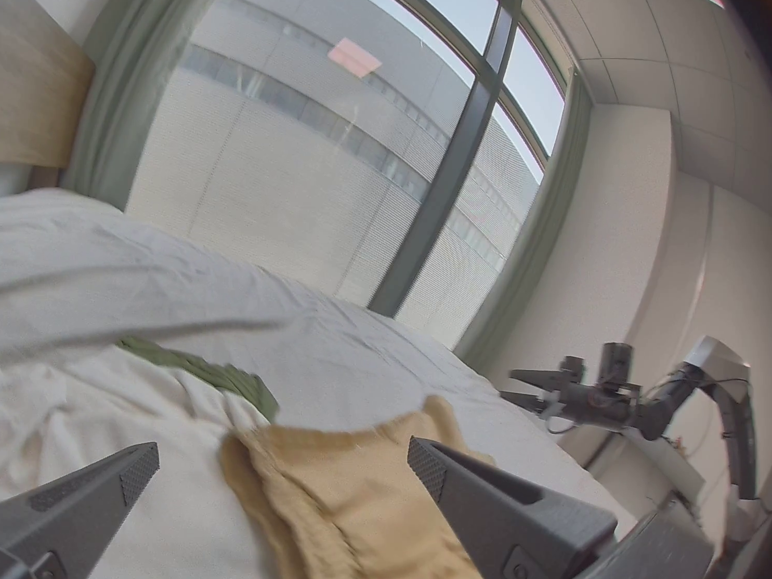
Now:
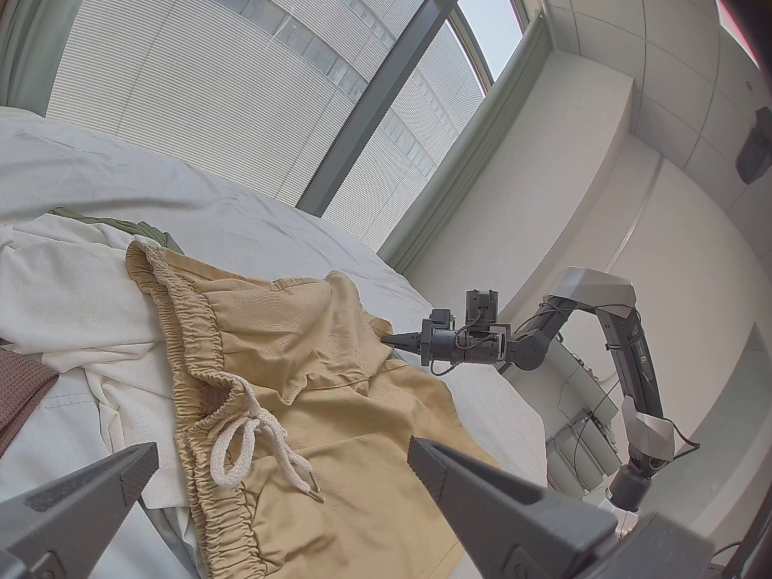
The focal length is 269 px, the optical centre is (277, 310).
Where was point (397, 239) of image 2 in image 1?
[472, 335]
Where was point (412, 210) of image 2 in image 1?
[486, 302]
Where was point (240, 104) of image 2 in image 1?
[312, 207]
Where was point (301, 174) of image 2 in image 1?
[372, 274]
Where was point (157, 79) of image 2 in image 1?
[233, 183]
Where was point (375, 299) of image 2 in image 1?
[471, 422]
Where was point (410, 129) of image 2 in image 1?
[477, 219]
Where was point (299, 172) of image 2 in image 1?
[370, 273]
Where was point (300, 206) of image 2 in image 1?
[373, 307]
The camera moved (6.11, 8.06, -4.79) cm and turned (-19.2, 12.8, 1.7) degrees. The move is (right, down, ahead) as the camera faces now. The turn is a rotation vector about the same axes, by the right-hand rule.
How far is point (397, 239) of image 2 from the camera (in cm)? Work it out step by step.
Same point in image 1: (472, 335)
Lens distortion: too large to triangulate
Depth ≈ 175.4 cm
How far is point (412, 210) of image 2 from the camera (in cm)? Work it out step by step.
Same point in image 1: (486, 302)
Lens distortion: too large to triangulate
Depth ≈ 168.6 cm
